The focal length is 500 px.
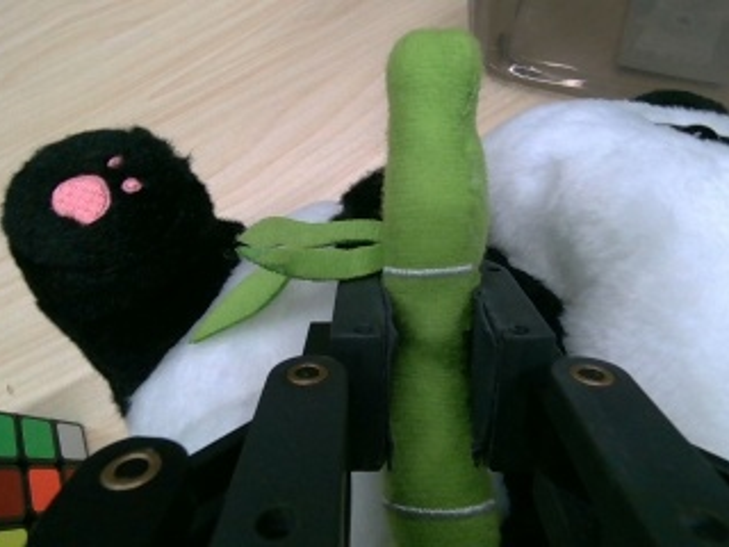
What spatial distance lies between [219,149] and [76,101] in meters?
0.10

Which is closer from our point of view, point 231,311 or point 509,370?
point 509,370

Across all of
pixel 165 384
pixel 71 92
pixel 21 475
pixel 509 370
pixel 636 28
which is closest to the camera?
pixel 509 370

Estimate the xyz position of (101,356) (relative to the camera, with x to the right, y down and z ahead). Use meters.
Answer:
(-0.056, 0.018, 0.106)

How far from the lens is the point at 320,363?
7.2 centimetres

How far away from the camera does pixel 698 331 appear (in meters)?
0.08

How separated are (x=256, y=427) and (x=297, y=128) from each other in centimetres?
21.9

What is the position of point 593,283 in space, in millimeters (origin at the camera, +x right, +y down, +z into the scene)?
(40, 2, 85)

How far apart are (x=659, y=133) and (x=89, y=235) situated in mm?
108

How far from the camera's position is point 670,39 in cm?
19.8

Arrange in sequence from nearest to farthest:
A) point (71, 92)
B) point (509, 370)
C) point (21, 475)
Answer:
point (509, 370)
point (21, 475)
point (71, 92)

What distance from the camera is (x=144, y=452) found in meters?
0.06

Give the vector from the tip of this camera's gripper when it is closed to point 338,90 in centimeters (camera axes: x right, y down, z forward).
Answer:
(-2.7, -10.5, 15.0)

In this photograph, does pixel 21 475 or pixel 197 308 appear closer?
pixel 197 308

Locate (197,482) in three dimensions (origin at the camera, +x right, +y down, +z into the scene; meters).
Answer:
(-0.021, 0.026, 0.061)

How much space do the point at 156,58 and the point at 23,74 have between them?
3.28 inches

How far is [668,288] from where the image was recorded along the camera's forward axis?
0.255 ft

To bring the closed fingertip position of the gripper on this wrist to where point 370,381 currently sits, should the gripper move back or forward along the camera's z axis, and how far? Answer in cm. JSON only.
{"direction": "back", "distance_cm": 3.8}

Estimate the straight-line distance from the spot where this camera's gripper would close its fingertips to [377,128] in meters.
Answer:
0.16

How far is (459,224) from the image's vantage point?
0.268 feet

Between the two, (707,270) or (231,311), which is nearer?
(707,270)

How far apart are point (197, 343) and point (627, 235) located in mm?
81

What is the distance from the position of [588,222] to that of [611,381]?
32 mm

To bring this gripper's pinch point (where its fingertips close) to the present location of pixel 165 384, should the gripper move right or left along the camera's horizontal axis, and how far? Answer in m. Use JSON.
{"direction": "left", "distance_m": 0.051}

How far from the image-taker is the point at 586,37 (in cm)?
21.3

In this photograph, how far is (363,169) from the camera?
9.52 inches

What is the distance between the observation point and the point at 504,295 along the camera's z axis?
86 millimetres
